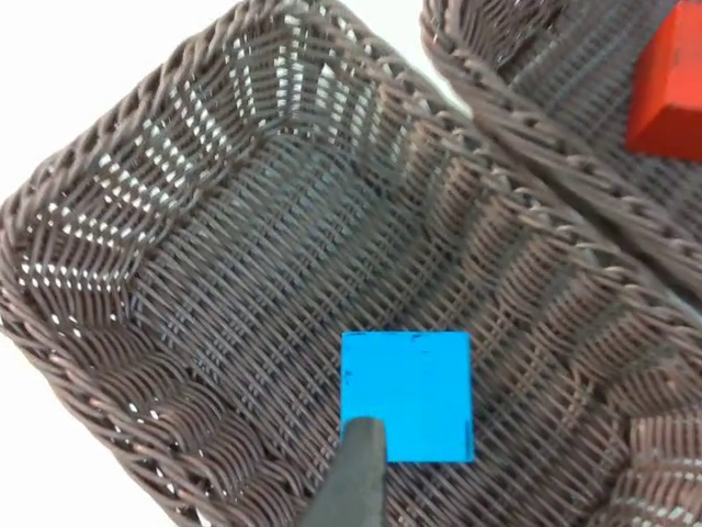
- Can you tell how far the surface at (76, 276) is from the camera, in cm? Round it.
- 29 cm.
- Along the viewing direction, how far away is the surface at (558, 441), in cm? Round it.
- 30 cm.
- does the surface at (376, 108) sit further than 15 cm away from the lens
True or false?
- True.
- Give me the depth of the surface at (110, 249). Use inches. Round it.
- 12 in.
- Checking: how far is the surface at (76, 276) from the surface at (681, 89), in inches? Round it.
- 10 in.
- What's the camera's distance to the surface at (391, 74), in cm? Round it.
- 28 cm.
